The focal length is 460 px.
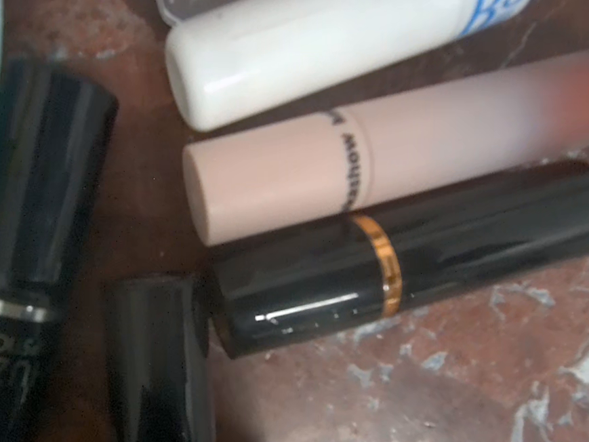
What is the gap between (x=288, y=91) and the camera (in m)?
0.088

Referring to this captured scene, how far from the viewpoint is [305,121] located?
0.088 metres

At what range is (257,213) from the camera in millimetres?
82

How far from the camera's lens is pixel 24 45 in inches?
3.23

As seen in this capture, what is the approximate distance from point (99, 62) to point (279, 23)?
36 millimetres

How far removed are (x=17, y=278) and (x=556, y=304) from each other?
0.400ft

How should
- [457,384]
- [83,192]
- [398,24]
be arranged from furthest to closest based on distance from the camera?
[457,384]
[398,24]
[83,192]

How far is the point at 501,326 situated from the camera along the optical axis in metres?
0.123

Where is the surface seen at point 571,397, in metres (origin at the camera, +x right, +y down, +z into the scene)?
(0.064, 0.041, 0.130)

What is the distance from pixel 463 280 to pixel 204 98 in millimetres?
59

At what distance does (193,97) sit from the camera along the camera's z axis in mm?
80

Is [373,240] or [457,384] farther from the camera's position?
[457,384]

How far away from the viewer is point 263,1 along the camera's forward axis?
0.085m

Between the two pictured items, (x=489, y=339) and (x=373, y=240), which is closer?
(x=373, y=240)

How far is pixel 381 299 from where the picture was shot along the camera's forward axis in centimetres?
9.1

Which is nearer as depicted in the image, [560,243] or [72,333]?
[72,333]

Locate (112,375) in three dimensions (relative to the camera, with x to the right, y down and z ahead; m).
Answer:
(-0.033, 0.026, 0.076)

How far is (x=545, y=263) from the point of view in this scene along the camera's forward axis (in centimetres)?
10.7

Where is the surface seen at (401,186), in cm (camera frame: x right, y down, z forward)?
(1.8, -0.6, 9.3)

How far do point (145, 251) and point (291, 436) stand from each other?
0.051 m

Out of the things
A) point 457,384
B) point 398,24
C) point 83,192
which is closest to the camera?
point 83,192

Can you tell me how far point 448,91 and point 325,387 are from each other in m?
0.062

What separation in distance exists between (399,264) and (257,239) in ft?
0.086
